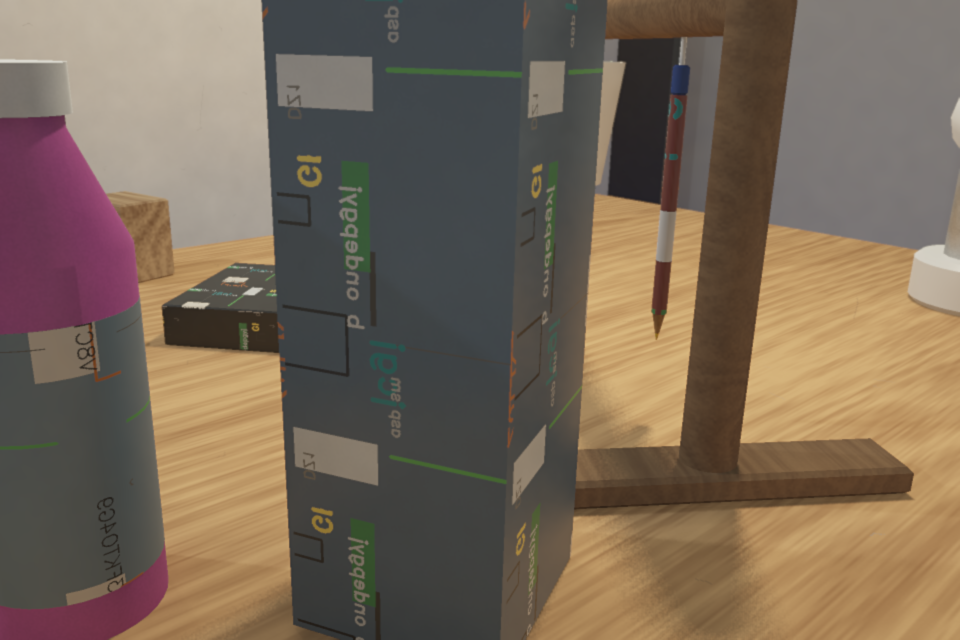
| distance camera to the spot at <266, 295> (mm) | 499 |
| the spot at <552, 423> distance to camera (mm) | 244 |
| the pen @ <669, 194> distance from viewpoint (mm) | 370 |
